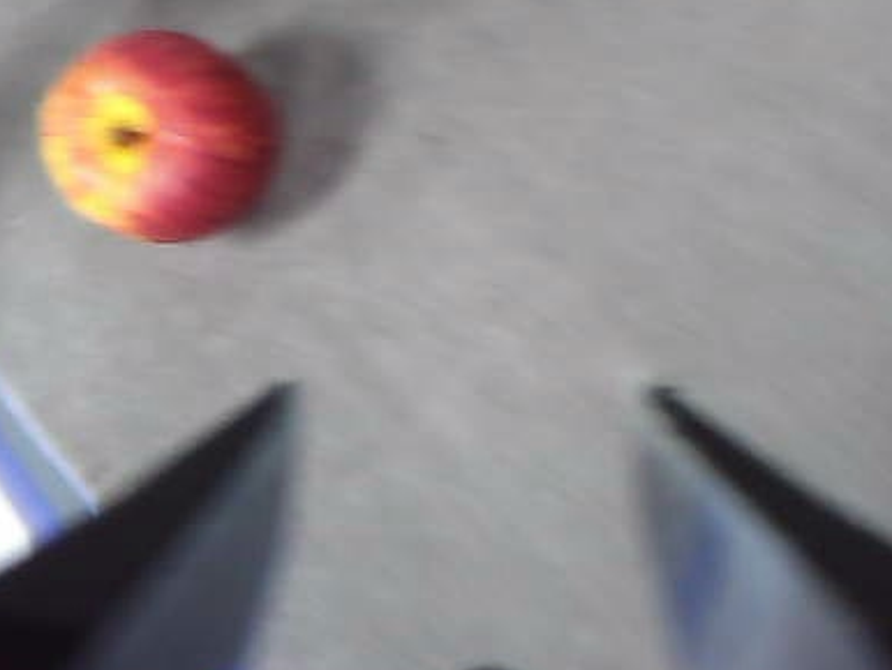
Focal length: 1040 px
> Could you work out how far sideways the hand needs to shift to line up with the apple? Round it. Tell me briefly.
Best guess: 10cm left.
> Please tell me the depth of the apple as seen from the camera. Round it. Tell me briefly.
Maybe 34cm.
